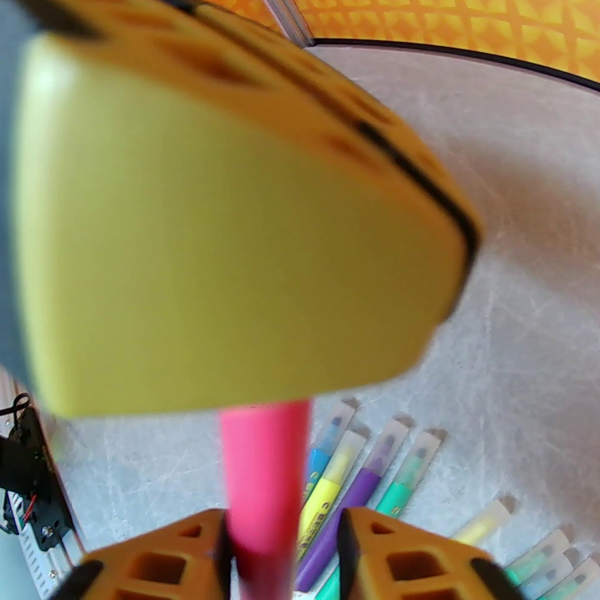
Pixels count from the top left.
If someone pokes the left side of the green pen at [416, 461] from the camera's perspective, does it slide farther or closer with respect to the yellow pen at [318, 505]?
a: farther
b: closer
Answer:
a
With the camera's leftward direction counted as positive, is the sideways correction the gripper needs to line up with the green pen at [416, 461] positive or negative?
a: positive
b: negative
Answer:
b
